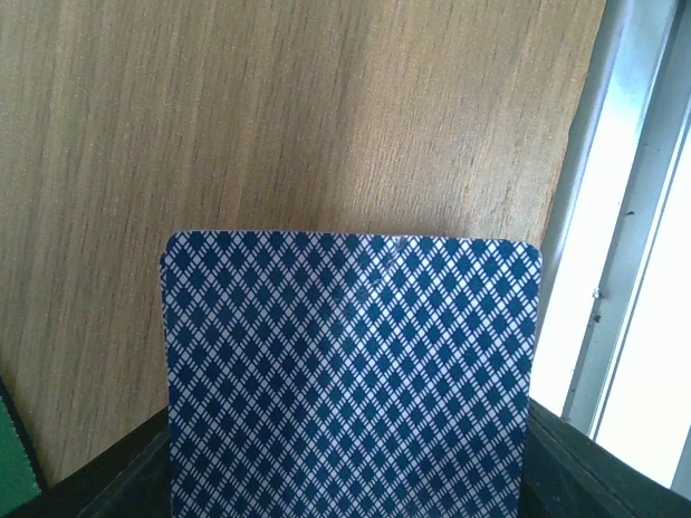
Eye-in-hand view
From the look of it, point column 565, row 337 is 10 centimetres from the camera.
Straight-line distance, point column 560, row 367 to point column 131, row 245: 10 centimetres.
The direct distance between point column 655, row 40 and point column 597, row 354 works out to 7 centimetres.
